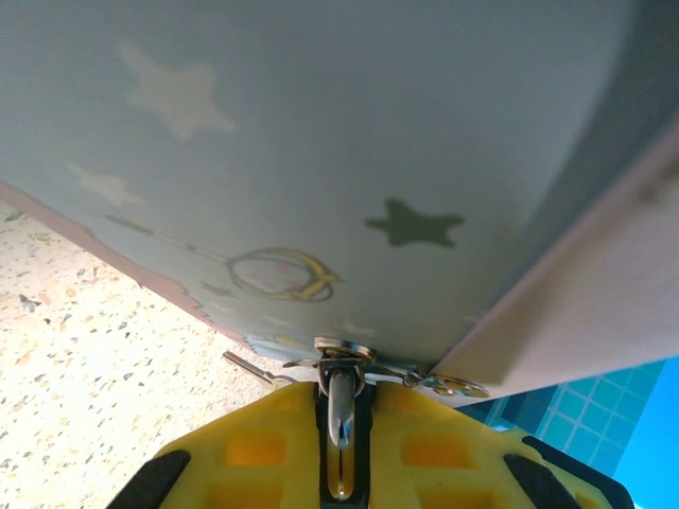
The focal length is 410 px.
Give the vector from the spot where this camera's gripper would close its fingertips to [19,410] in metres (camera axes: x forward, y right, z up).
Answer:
(0.018, -0.089, -0.009)

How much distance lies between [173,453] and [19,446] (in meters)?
0.09

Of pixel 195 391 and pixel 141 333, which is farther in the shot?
pixel 195 391

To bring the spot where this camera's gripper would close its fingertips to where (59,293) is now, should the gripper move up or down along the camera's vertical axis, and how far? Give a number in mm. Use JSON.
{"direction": "up", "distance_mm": 24}

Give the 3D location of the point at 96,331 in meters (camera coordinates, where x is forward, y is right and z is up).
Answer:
(0.124, -0.074, -0.023)

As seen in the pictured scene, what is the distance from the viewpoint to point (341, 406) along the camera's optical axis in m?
0.07

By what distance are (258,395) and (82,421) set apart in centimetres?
17.6

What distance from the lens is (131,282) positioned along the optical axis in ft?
0.42

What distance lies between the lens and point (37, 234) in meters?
0.09

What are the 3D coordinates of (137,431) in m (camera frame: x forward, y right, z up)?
(0.172, -0.085, -0.075)

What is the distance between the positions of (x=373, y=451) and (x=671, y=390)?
713 mm

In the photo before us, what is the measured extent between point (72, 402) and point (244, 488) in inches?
3.97

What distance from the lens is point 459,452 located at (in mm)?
66

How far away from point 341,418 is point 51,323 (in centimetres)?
8.7

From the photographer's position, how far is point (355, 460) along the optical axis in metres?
0.07

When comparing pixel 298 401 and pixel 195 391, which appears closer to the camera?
pixel 298 401

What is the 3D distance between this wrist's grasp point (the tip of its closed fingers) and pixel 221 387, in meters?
0.16

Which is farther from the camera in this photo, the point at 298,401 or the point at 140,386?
the point at 140,386

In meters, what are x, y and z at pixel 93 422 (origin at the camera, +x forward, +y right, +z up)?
(0.143, -0.086, -0.059)

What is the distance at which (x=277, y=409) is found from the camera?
76mm

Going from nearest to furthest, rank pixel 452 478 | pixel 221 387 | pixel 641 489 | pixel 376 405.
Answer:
pixel 452 478 < pixel 376 405 < pixel 221 387 < pixel 641 489

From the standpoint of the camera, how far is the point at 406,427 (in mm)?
70

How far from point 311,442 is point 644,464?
0.71m

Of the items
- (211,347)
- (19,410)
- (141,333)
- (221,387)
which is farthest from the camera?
(221,387)

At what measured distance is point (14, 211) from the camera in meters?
0.09

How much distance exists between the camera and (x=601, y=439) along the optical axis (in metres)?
0.59

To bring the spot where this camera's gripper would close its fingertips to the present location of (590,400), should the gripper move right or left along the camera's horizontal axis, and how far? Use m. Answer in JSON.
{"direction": "right", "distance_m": 0.366}
